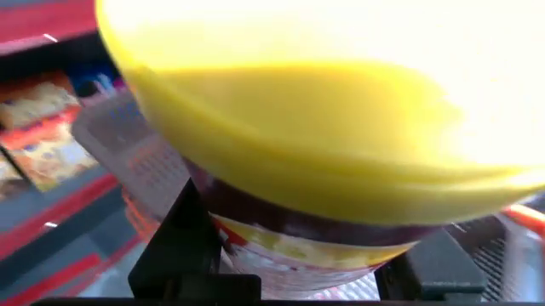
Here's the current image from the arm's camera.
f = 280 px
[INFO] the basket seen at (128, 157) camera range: 344mm
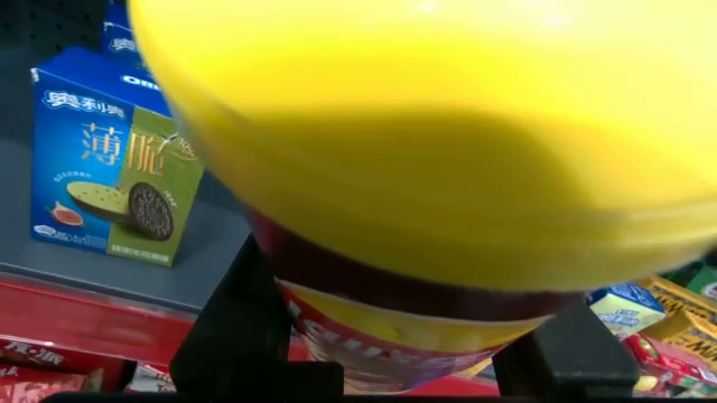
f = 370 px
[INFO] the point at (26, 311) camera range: 222mm
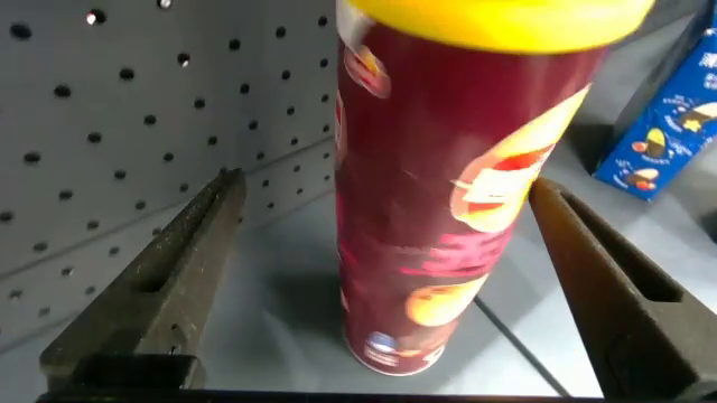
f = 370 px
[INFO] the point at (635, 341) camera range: 76mm
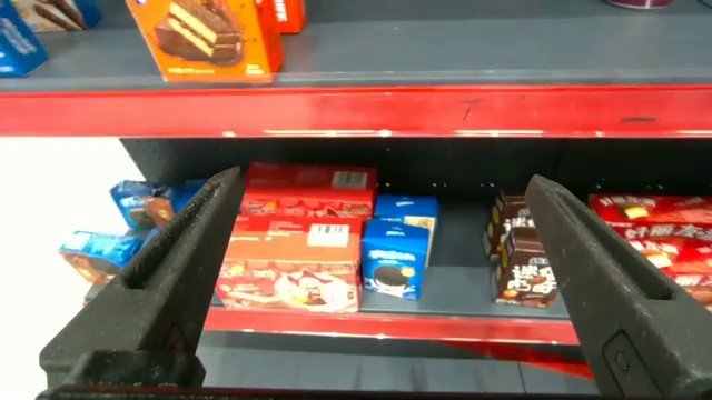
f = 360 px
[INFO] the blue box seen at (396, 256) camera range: 531mm
